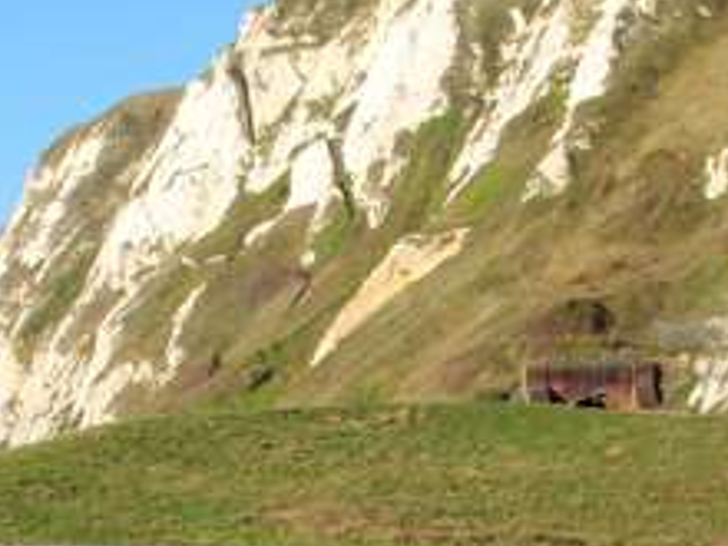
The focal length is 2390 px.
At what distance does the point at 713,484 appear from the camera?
4479 cm

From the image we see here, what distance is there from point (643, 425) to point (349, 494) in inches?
368

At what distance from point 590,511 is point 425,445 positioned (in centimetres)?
887

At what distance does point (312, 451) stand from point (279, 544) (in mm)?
10963

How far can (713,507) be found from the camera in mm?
42564

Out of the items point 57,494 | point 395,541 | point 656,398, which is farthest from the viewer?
point 656,398

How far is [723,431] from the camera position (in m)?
51.2

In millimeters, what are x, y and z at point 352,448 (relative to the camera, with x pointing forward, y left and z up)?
(50962, 247, -3732)

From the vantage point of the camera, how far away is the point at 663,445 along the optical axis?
1958 inches

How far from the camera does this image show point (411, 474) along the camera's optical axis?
157 feet

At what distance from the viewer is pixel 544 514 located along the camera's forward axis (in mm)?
42708

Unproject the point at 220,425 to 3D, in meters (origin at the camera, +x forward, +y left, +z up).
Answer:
(54.60, 3.29, -3.47)

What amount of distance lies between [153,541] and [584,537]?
7.63 meters

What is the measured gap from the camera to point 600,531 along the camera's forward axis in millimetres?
40470

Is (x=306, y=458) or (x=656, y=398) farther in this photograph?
(x=656, y=398)

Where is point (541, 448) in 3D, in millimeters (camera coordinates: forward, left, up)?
(50397, -3721, -3686)

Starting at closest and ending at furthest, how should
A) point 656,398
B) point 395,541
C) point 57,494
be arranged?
point 395,541
point 57,494
point 656,398

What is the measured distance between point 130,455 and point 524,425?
8650 mm

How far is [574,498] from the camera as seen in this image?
1743 inches

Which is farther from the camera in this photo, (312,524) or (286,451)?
(286,451)

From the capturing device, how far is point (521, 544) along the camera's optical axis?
3911 centimetres

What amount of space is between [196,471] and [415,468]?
4.62 m
